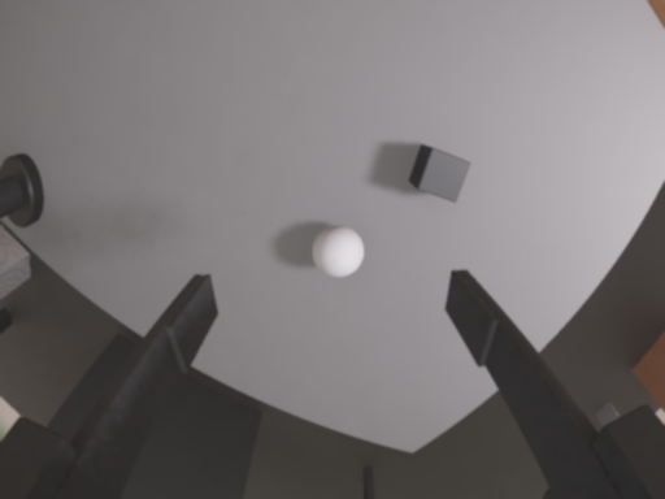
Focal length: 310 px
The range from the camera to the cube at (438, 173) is 0.20 meters.
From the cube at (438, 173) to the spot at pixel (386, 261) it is 0.09 meters.
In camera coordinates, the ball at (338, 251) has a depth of 0.22 meters.
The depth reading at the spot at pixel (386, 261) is 0.26 meters.
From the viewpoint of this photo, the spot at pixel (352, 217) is 0.25 meters away.
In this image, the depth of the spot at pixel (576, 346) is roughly 1.20 meters.
